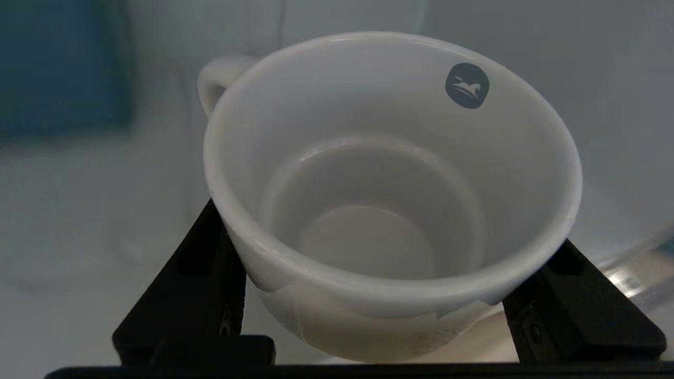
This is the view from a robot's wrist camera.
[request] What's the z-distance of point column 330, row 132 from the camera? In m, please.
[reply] 0.127m
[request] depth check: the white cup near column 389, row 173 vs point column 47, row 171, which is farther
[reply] point column 47, row 171
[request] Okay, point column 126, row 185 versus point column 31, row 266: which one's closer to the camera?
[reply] point column 31, row 266
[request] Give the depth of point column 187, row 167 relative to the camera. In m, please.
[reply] 0.190m
